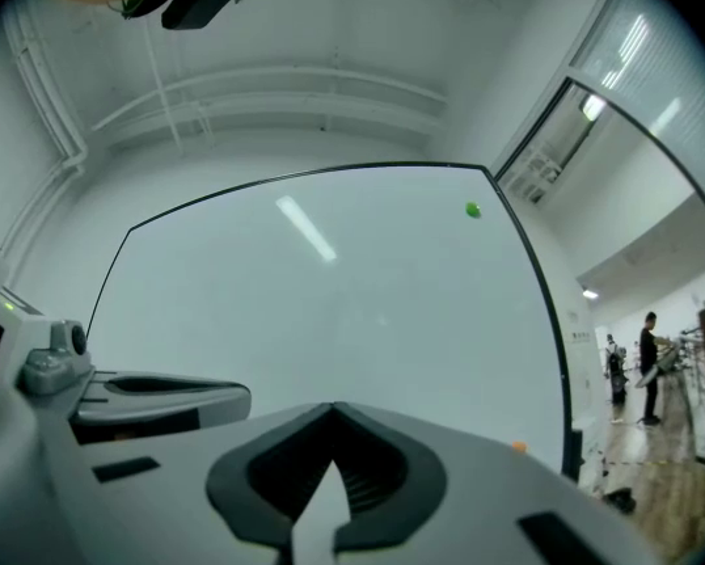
depth of the spot at (262,139) relative to the small round green magnet at pixel (473,210), how much more -> 113.8 centimeters
Estimate how far from the lens the spot at (484,245) is. -> 30.8 centimeters
how far away is the spot at (191,188) from the camera in this shot -> 110.7 centimeters
depth from camera for the spot at (465,416) -> 19.7 centimeters
